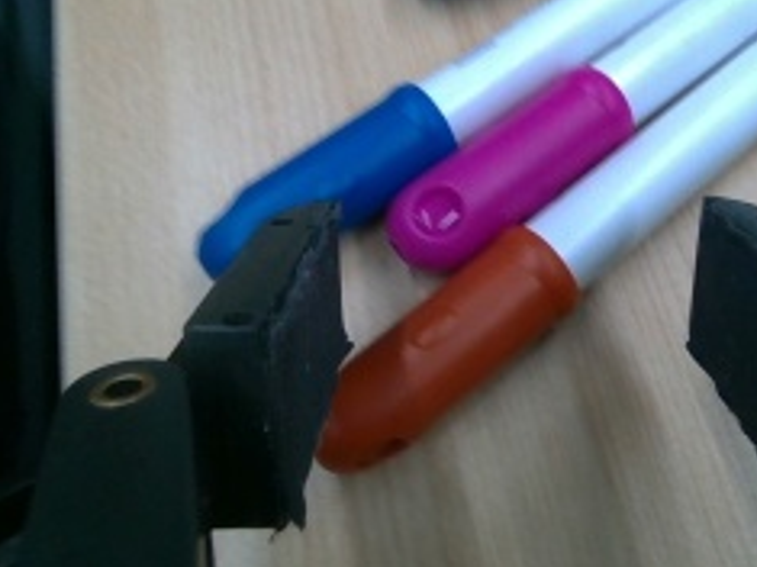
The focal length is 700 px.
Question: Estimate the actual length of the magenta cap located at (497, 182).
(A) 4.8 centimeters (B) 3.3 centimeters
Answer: A

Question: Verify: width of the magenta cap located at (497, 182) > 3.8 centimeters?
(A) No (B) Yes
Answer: A

